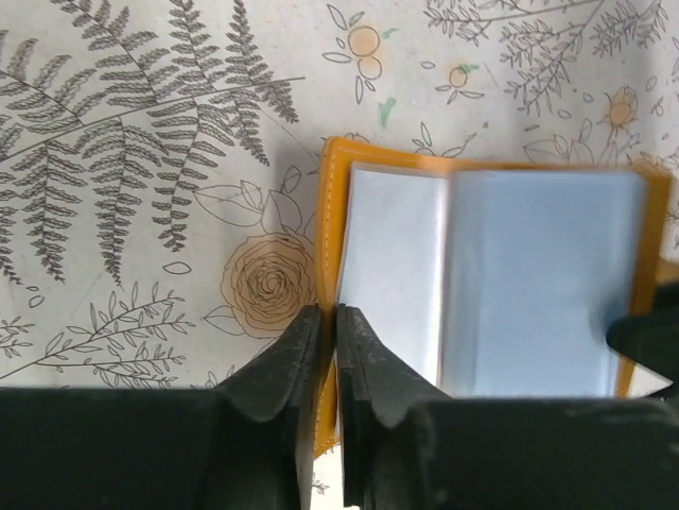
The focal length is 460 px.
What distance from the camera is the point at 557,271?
0.551 ft

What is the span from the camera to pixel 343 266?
0.161 m

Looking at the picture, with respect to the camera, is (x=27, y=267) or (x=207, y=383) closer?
(x=27, y=267)

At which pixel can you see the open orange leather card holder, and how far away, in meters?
[494, 281], 0.169 meters

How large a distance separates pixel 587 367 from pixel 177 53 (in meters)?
0.188

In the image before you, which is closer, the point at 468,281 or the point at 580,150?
the point at 468,281

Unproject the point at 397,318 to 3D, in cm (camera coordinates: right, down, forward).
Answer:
(2.2, 2.4, 17.3)

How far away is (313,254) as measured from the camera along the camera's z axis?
17.8 cm

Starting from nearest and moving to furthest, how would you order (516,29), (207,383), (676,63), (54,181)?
(54,181) < (207,383) < (516,29) < (676,63)

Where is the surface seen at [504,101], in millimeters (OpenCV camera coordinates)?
(71, -66, 197)

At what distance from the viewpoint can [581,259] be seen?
16.7 centimetres

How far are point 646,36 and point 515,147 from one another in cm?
9.1

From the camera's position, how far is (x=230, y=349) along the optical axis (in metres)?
0.172

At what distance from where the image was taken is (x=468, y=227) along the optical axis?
16.9 centimetres

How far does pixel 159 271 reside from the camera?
161mm

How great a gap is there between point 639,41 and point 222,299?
22.5 centimetres

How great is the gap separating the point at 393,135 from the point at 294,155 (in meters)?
0.041

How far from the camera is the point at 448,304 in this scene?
178 millimetres
